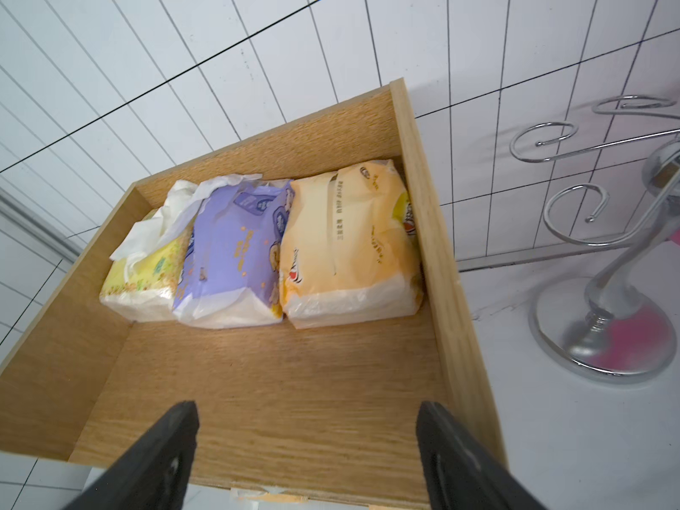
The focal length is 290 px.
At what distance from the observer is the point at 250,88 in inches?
14.93

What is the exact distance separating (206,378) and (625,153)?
584 mm

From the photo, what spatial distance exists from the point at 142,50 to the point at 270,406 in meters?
0.43

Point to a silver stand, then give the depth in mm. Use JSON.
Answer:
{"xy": [603, 336], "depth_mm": 437}

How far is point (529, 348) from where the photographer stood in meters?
0.47

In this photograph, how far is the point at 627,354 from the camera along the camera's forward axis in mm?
418

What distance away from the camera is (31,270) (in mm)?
549

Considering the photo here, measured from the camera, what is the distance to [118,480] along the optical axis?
0.191ft

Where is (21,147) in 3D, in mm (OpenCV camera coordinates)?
(-549, -173, 434)

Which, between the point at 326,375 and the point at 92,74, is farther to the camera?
the point at 92,74

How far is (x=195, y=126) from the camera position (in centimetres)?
41.5

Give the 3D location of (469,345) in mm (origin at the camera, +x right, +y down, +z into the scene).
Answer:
(48, 32, 113)

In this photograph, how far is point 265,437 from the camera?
0.612ft

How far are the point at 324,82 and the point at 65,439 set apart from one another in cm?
44.0

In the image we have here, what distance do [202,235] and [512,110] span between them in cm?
40.5

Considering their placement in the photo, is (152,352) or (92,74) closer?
(152,352)

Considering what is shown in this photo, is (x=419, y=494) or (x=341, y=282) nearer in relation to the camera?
(x=419, y=494)

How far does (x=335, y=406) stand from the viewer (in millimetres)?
188
